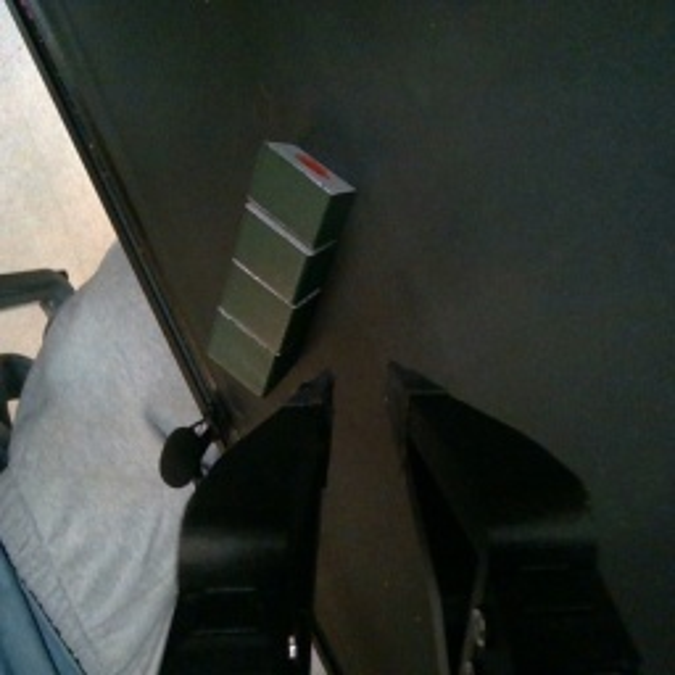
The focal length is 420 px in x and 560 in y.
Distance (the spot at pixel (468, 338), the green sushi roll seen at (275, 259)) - 10.4 cm
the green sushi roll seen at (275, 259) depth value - 20.6 cm
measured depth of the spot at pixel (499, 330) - 21.0 cm
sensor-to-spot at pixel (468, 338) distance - 21.7 cm
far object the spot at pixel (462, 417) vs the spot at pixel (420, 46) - the spot at pixel (420, 46)
